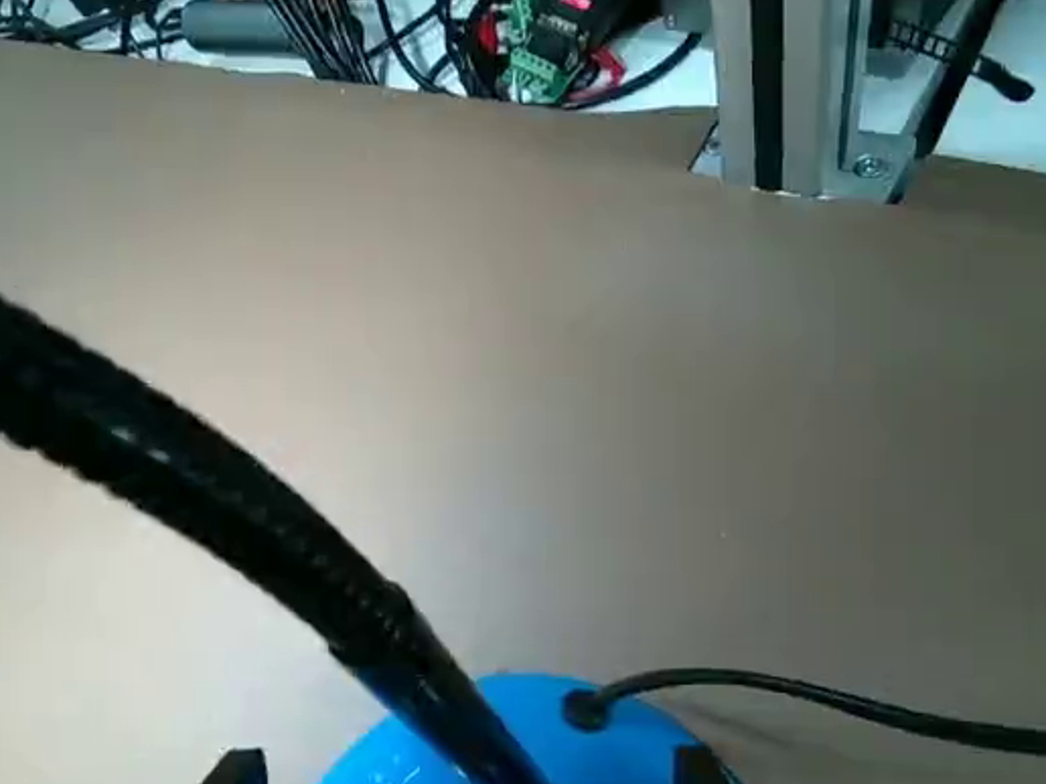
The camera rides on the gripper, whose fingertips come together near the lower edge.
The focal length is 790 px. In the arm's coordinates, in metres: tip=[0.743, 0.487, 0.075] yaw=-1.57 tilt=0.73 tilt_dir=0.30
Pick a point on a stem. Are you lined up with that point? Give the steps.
Stem: pixel (256, 515)
Going straight down, the gripper lands at: (476, 760)
Gap right in the image ≈ 0.011 m (measured in the arm's xy plane; from this camera angle, the point appears left of the landing spot)
Gap up in the image ≈ -0.002 m
Image right, in the arm's axes = (cos(yaw), sin(yaw)) = (cos(-1.57), sin(-1.57)) = (0.001, -1.000)
Image up, in the arm's axes = (-sin(yaw), cos(yaw)) = (1.000, 0.001)
Move = gap right × image right + gap up × image up = 0.011 × (0.001, -1.000) + (-0.002) × (1.000, 0.001) = (-0.002, -0.011) m
Target = tip + move = (0.743, 0.487) + (-0.002, -0.011) = (0.741, 0.476) m
Distance to move = √((-0.002)² + (-0.011)²) = 0.011 m
Lined up (within 0.02 m)? 0.011 < 0.02, so yes
